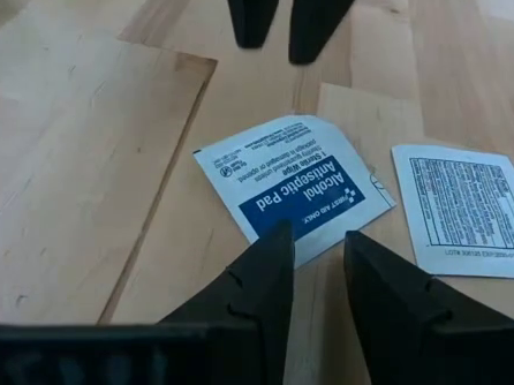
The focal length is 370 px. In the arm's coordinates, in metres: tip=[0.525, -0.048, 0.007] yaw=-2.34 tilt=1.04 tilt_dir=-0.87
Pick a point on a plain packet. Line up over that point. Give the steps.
Plain packet: at (474, 210)
Going straight down, the gripper lands at: (316, 245)
Gap right in the image ≈ 0.050 m
Gap up in the image ≈ 0.014 m
Image right, in the arm's axes = (cos(yaw), sin(yaw)) = (cos(-2.34), sin(-2.34)) = (-0.696, -0.718)
Image up, in the arm's axes = (-sin(yaw), cos(yaw)) = (0.718, -0.696)
Move = gap right × image right + gap up × image up = 0.050 × (-0.696, -0.718) + 0.014 × (0.718, -0.696) = (-0.025, -0.046) m
Goal = tip + move = (0.525, -0.048) + (-0.025, -0.046) = (0.500, -0.094) m
Distance to move = √((-0.025)² + (-0.046)²) = 0.052 m
Lined up before the move (within 0.02 m)? 0.052 ≥ 0.02, so no
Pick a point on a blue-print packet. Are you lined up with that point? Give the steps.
Blue-print packet: at (296, 189)
Going straight down, the gripper lands at: (316, 245)
Gap right in the image ≈ -0.007 m
Gap up in the image ≈ 0.017 m
Image right, in the arm's axes = (cos(yaw), sin(yaw)) = (cos(-2.34), sin(-2.34)) = (-0.696, -0.718)
Image up, in the arm's axes = (-sin(yaw), cos(yaw)) = (0.718, -0.696)
Move = gap right × image right + gap up × image up = -0.007 × (-0.696, -0.718) + 0.017 × (0.718, -0.696) = (0.017, -0.007) m
Goal = tip + move = (0.525, -0.048) + (0.017, -0.007) = (0.542, -0.055) m
Distance to move = √(0.017² + (-0.007)²) = 0.018 m
Lined up (within 0.02 m)? 0.018 < 0.02, so yes
